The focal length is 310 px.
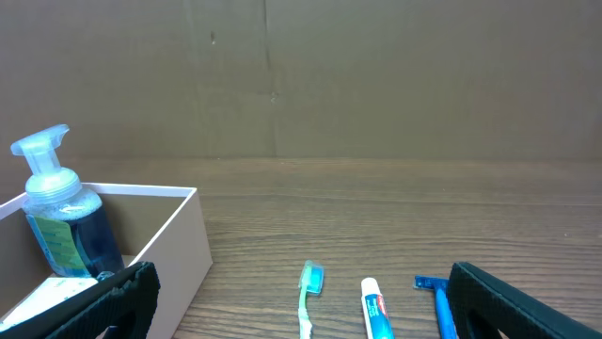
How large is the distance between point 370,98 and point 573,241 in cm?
36.4

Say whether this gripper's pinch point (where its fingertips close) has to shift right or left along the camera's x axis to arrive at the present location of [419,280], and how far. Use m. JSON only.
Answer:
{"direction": "right", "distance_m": 0.130}

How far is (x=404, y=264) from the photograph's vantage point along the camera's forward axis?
13.93 inches

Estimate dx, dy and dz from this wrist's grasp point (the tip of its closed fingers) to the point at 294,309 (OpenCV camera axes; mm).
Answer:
(-3, 106, 209)

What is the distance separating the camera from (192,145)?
649 millimetres

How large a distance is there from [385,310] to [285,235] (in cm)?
16.7

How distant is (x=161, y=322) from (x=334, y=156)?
1.474 ft

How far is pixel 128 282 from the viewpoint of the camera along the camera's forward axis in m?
0.08

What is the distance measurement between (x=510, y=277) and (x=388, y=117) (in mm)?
342

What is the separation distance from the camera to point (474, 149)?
0.60 metres

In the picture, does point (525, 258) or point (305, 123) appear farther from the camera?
point (305, 123)

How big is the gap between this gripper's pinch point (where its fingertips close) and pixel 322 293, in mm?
248

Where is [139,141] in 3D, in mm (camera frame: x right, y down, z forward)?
(-342, -57, 655)

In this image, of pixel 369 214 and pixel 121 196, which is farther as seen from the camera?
pixel 369 214

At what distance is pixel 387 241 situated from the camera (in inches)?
15.40

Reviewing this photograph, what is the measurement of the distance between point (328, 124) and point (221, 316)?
1.337ft

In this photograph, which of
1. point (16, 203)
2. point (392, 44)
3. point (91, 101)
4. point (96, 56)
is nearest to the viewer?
point (16, 203)

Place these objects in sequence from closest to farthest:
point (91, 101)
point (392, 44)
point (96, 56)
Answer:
point (392, 44), point (96, 56), point (91, 101)

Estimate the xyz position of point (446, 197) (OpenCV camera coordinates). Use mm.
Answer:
(235, 46, 483)

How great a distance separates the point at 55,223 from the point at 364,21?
1.692 feet

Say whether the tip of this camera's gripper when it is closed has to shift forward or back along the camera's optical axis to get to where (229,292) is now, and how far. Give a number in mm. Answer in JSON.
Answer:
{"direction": "forward", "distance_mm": 230}

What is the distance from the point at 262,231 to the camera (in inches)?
16.53

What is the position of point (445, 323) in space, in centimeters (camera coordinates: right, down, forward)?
(13.1, 13.8, 26.9)

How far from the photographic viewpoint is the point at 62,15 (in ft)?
1.82

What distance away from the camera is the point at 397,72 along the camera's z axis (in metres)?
0.55

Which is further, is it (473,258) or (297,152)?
(297,152)

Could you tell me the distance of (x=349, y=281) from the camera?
13.18 inches
